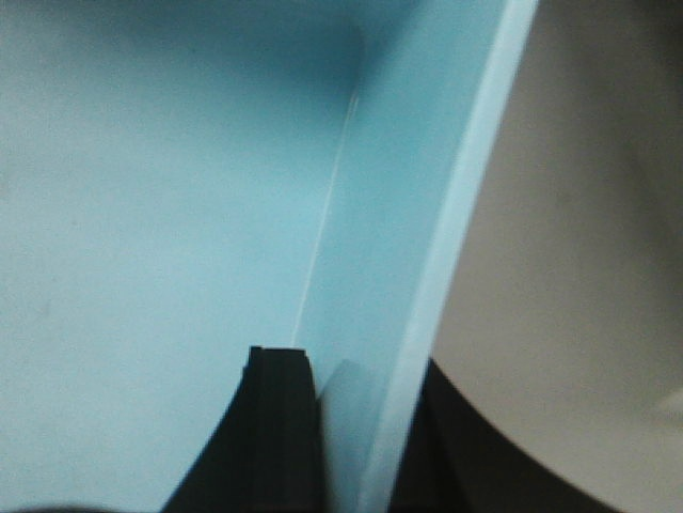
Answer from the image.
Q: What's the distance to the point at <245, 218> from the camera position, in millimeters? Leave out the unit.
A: 185
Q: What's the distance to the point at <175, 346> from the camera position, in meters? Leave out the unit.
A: 0.182
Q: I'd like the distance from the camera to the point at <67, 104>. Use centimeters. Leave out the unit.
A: 17.4
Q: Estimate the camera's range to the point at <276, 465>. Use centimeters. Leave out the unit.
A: 7.7
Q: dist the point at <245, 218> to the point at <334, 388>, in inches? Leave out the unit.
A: 3.7
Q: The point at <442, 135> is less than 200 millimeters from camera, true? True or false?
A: true
